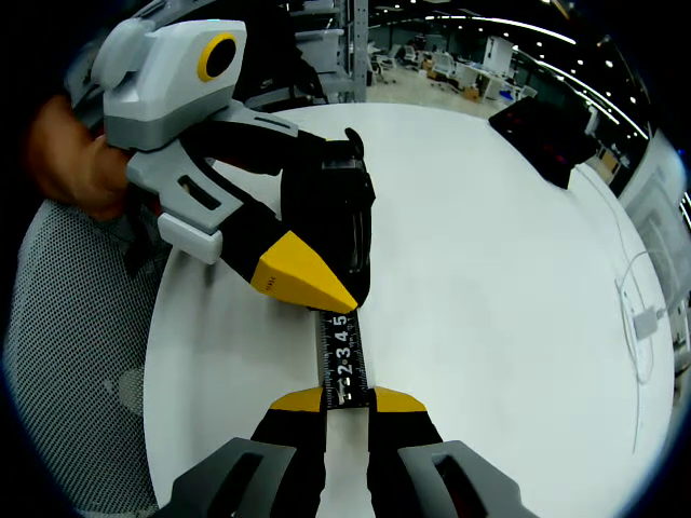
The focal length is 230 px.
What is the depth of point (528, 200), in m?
0.223
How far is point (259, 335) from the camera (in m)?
0.151
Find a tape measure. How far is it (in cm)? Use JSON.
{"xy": [343, 375], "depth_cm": 10.9}
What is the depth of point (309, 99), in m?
0.892
